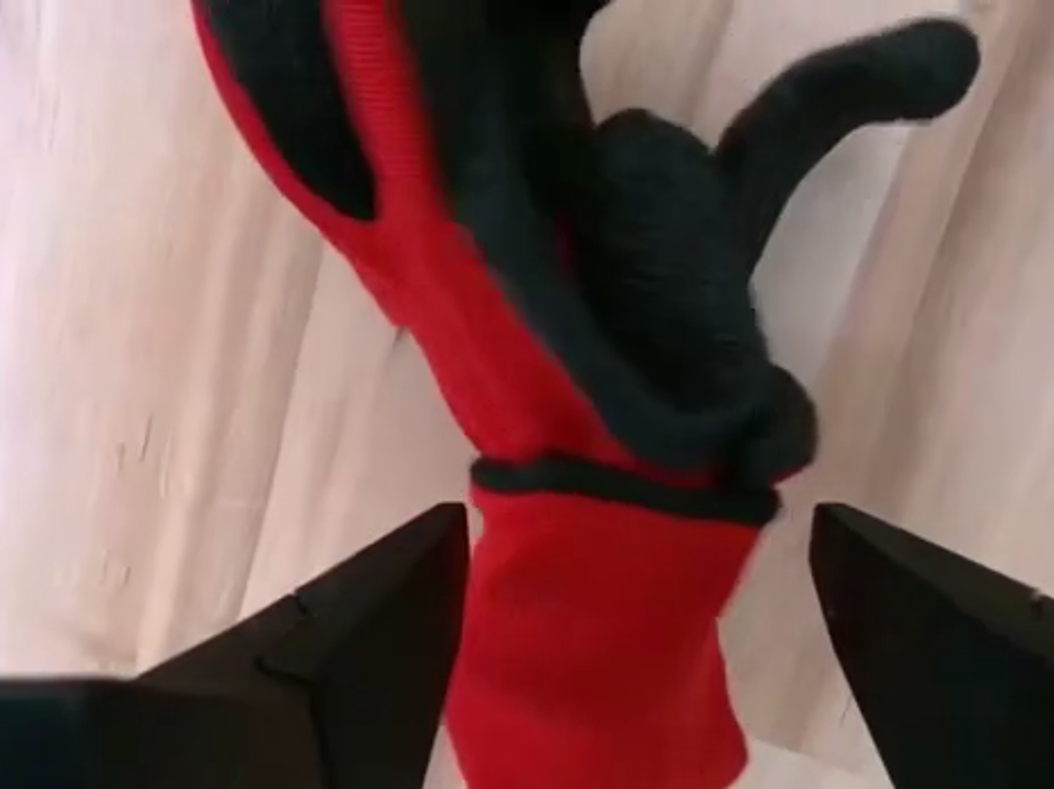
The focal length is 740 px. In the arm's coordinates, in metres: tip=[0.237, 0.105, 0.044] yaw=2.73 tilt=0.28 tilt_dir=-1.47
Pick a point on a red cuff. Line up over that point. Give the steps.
Red cuff: at (599, 658)
Where the gripper would land: (647, 542)
Error right in the image ≈ -0.007 m
Error up in the image ≈ -0.018 m
Image right, in the arm's axes = (cos(yaw), sin(yaw)) = (cos(2.73), sin(2.73)) = (-0.916, 0.400)
Image up, in the arm's axes = (-sin(yaw), cos(yaw)) = (-0.400, -0.916)
Move = error right × image right + error up × image up = -0.007 × (-0.916, 0.400) + (-0.018) × (-0.400, -0.916) = (0.014, 0.014) m
Goal = tip + move = (0.237, 0.105) + (0.014, 0.014) = (0.251, 0.119) m
Distance to move = √(0.014² + 0.014²) = 0.01980 m
Already lined up (within 0.02 m)? 0.01980 < 0.02, so yes
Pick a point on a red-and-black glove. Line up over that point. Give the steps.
Red-and-black glove: at (574, 341)
Where the gripper would land: (647, 542)
Error right in the image ≈ -0.010 m
Error up in the image ≈ 0.030 m
Image right, in the arm's axes = (cos(yaw), sin(yaw)) = (cos(2.73), sin(2.73)) = (-0.916, 0.400)
Image up, in the arm's axes = (-sin(yaw), cos(yaw)) = (-0.400, -0.916)
Move = error right × image right + error up × image up = -0.010 × (-0.916, 0.400) + 0.030 × (-0.400, -0.916) = (-0.003, -0.031) m
Goal = tip + move = (0.237, 0.105) + (-0.003, -0.031) = (0.234, 0.074) m
Distance to move = √((-0.003)² + (-0.031)²) = 0.031 m
Already lined up (within 0.02 m)? 0.031 ≥ 0.02, so no
